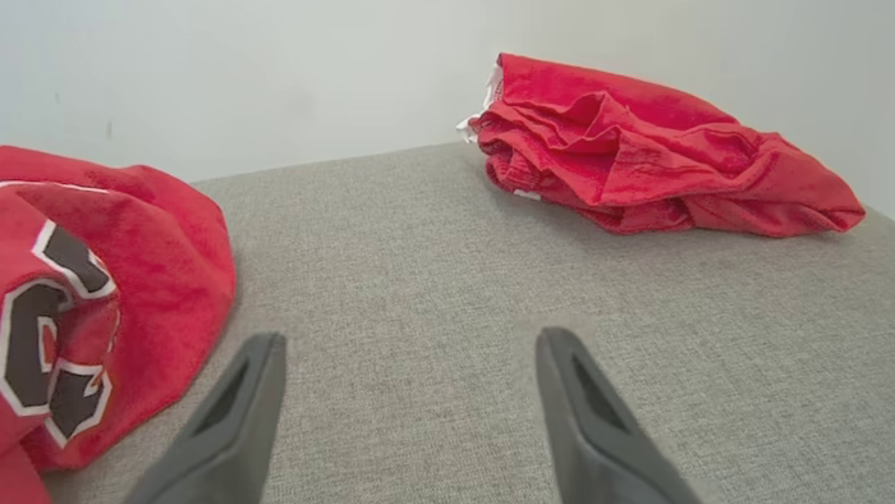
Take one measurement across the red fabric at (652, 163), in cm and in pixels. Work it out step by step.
True size ≈ 20.3 cm
Opposite edges: (480, 114), (858, 222)
Apparent size = sqrt((858 - 480)^2 + (222 - 114)^2) = 393 px
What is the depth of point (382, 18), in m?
0.556
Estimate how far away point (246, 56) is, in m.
0.555
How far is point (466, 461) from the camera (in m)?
0.207
